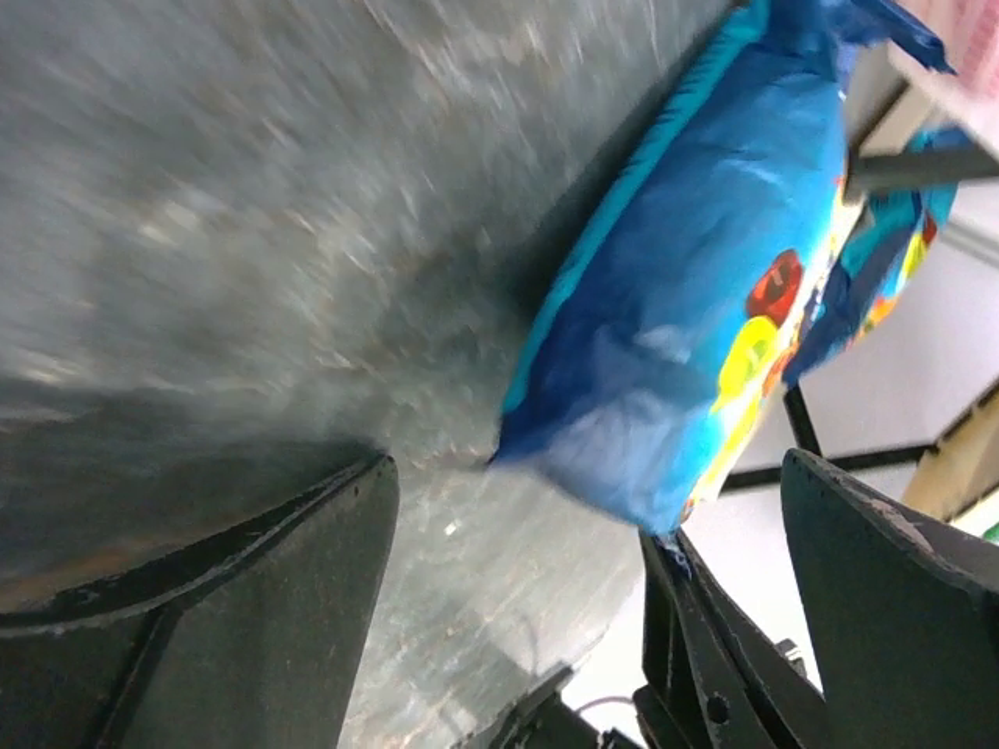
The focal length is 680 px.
The blue bag at (689, 284) lies ahead of the gripper tips, along the gripper axis, by 3.1 centimetres.
Measured sideways from the fingers, the position of the blue bag at (689, 284) is 2.4 centimetres to the right.
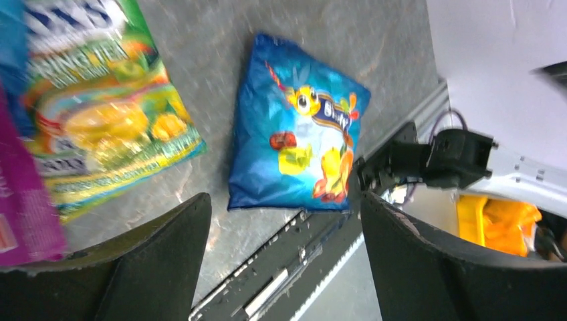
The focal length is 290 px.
The blue bag at (301, 103) lies ahead of the gripper tips, along the gripper axis, by 17.1 centimetres.
Measured sideways from the fingers, the position of the blue bag at (301, 103) is 1.8 centimetres to the right.
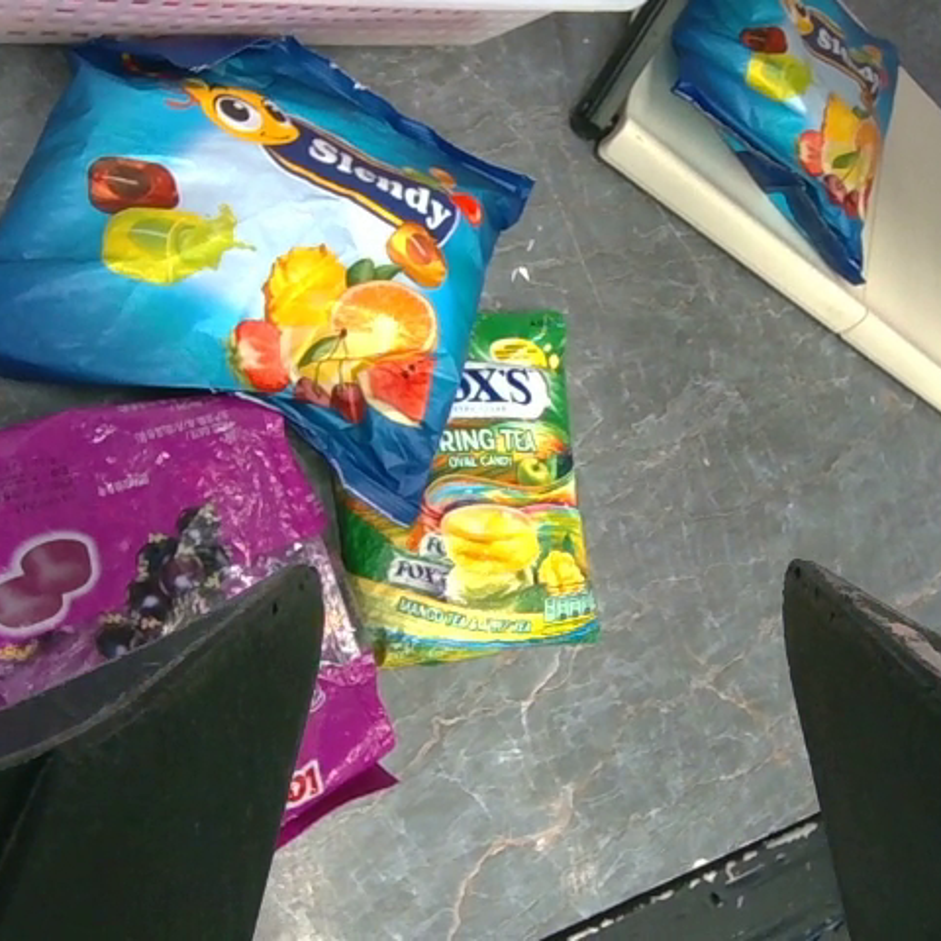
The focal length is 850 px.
The magenta-purple candy bag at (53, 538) lies ahead of the gripper tips, along the gripper axis, by 7.0 centimetres.
Measured sideways from the fingers, the position of the magenta-purple candy bag is 15.4 centimetres to the left.
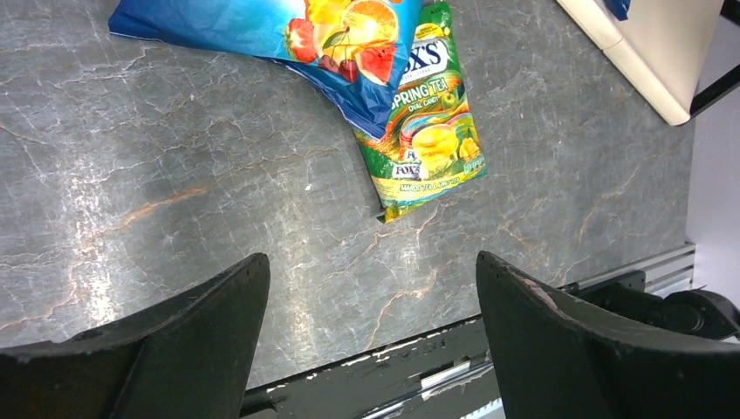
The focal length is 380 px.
The bag at (340, 39) lies ahead of the gripper tips, along the gripper axis, by 18.0 centimetres.
Measured sideways from the fingers, the position of the bag at (340, 39) is 2.2 centimetres to the left.
